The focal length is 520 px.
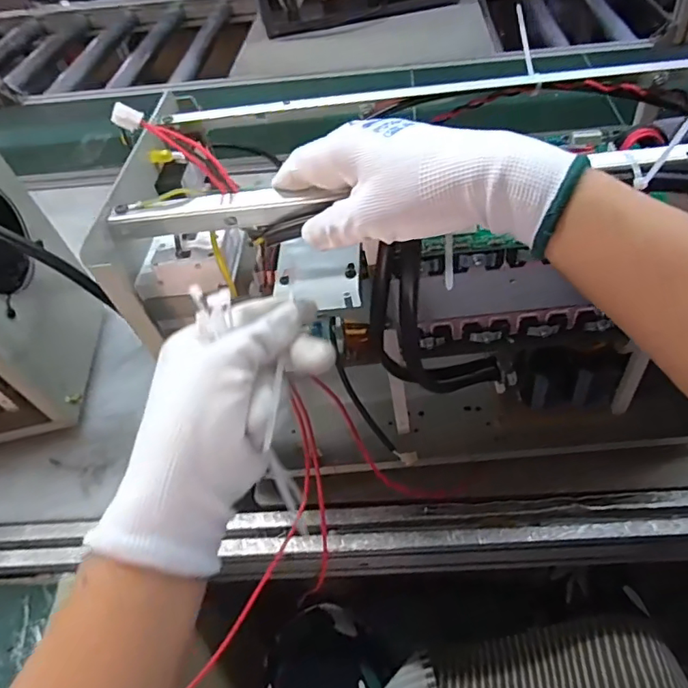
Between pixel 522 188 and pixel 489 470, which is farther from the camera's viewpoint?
pixel 489 470

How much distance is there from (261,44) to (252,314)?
1228 mm

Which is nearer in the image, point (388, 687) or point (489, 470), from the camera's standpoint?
point (489, 470)

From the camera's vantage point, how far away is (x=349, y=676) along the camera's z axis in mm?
588

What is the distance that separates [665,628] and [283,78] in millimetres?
1476

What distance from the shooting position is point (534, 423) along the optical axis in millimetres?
501

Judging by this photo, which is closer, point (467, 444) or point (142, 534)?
point (142, 534)

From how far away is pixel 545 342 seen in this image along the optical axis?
452 millimetres

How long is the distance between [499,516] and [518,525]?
0.80 inches

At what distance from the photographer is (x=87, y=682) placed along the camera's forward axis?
23.9cm

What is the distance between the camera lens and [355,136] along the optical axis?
25.7cm

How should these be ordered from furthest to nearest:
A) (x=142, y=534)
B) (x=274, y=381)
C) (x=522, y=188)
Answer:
(x=274, y=381) > (x=142, y=534) > (x=522, y=188)

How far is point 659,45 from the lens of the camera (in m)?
0.991

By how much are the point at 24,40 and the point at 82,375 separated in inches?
65.14

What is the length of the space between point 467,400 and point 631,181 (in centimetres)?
30.2

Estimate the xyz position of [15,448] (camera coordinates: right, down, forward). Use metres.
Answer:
(-0.347, 0.110, 0.618)

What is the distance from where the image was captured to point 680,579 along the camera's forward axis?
3.538 feet

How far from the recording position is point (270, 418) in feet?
0.885

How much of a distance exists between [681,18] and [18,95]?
1.469 m

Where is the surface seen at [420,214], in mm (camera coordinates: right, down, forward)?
(39, -63, 246)

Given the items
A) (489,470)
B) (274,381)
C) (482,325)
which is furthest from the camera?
(489,470)

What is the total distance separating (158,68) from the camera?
153.8 centimetres

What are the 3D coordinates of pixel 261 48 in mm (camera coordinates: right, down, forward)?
(-191, -731, 1273)
